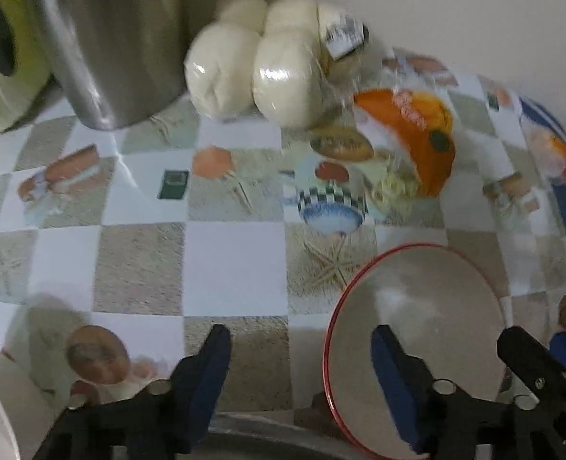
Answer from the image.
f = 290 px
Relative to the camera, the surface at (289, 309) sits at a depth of 179 millimetres.
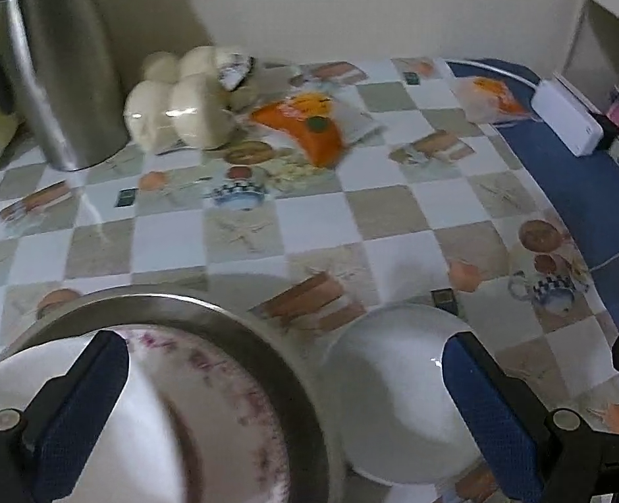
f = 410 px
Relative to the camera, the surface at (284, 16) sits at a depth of 457 millimetres.
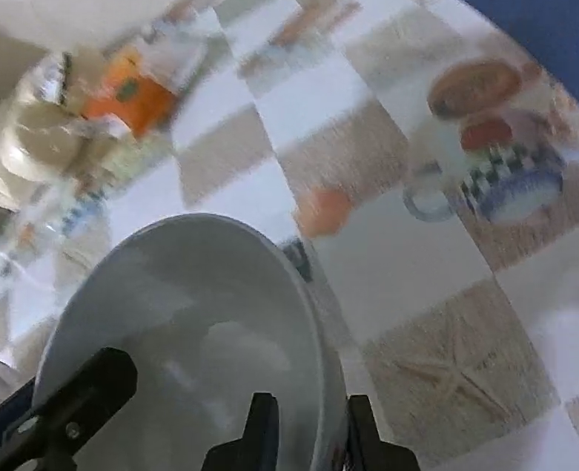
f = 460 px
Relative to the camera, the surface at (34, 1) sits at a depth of 390 millimetres.
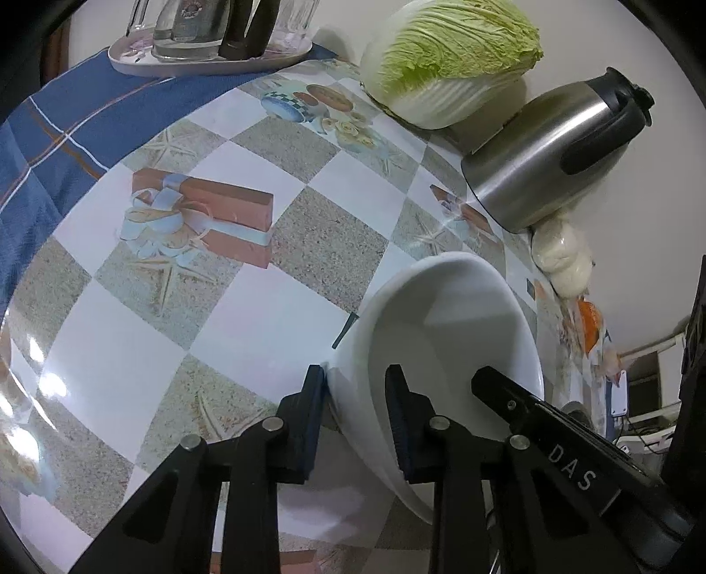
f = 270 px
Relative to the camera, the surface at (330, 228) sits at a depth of 161 millimetres.
